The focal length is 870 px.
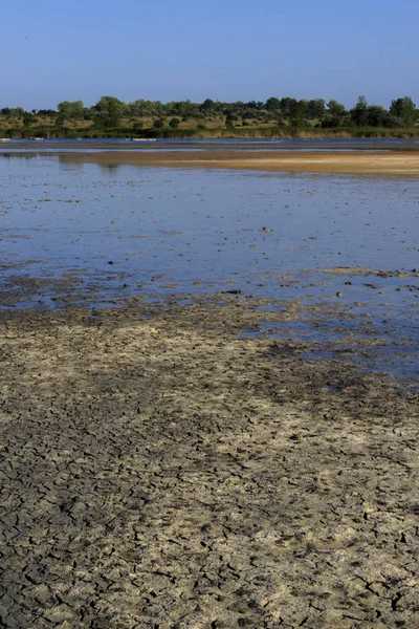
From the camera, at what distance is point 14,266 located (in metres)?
14.8

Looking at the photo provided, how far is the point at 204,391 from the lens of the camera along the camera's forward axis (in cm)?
772

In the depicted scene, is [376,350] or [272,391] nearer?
[272,391]

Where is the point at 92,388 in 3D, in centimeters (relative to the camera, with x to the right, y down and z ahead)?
(-105, 66, 783)

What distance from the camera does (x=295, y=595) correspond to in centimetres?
440

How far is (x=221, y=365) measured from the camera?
337 inches

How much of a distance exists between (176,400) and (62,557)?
9.17ft

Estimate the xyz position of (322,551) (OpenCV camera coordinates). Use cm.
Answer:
(62, 131, 484)

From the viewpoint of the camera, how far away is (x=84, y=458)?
6145mm

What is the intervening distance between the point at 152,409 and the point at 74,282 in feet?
20.9

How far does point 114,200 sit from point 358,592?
24.0 meters

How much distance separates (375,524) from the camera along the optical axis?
16.9 feet

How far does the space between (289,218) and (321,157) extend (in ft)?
133

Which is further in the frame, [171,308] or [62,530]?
[171,308]

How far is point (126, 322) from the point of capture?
10555 mm

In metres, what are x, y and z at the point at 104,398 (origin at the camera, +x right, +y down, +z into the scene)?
(-0.91, 0.73, 7.53)

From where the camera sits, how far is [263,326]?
33.8 ft

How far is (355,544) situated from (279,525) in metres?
0.47

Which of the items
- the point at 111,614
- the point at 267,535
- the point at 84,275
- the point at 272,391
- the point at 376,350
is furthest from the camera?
the point at 84,275

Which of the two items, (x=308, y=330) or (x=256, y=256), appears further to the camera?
(x=256, y=256)

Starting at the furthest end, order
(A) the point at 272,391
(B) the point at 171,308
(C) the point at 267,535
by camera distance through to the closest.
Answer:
1. (B) the point at 171,308
2. (A) the point at 272,391
3. (C) the point at 267,535

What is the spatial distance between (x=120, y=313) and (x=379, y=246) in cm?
756

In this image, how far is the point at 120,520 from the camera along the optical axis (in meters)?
5.20
